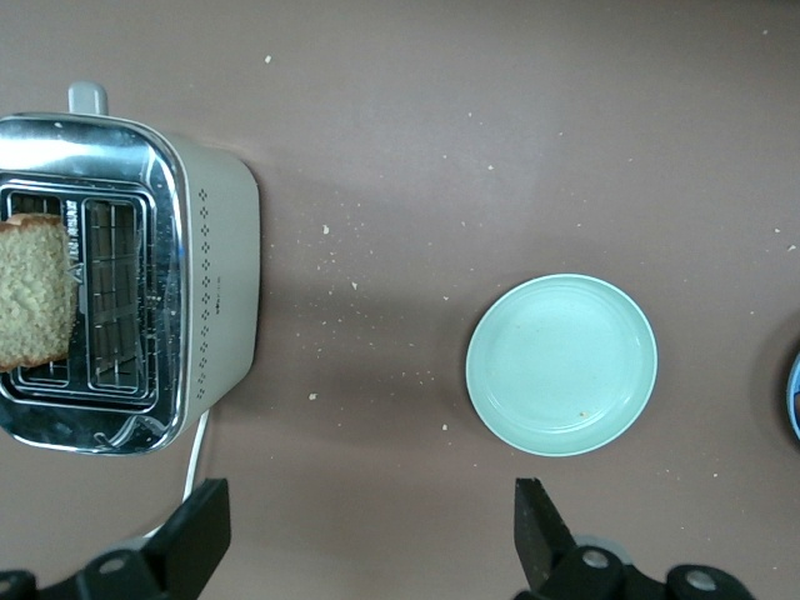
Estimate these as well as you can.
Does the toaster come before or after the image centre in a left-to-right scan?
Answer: before
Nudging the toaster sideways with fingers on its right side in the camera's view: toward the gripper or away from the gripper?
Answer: away from the gripper
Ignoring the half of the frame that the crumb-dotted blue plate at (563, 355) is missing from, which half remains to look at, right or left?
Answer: right
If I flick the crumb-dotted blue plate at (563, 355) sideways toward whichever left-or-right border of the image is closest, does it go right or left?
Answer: right
